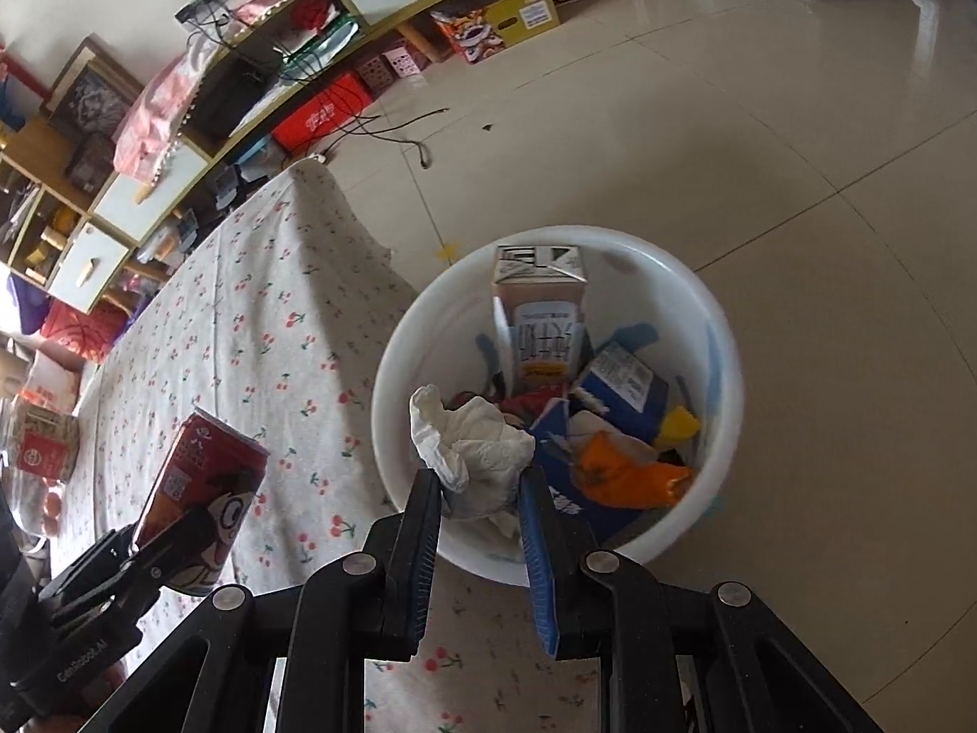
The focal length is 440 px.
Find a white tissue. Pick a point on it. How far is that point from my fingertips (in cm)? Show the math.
Where the fingertips would meet: pixel (484, 491), depth ≈ 12.9 cm
White tissue: pixel (479, 455), depth ≈ 12.0 cm
Ahead = object depth − fingertip depth = 12.0 − 12.9 = -0.9 cm
Right of the fingertips ≈ -0.2 cm
Down from the fingertips ≈ -1.3 cm
Distance = √(ahead² + right² + down²) = √((-0.9)² + (-0.2)² + (-1.3)²) = 1.6 cm
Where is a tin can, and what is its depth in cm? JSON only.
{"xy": [212, 468], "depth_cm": 16.7}
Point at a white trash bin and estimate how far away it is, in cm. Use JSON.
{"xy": [637, 283], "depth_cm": 23.4}
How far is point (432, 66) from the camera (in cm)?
97.7
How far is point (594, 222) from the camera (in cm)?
59.5
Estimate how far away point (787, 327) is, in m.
0.43
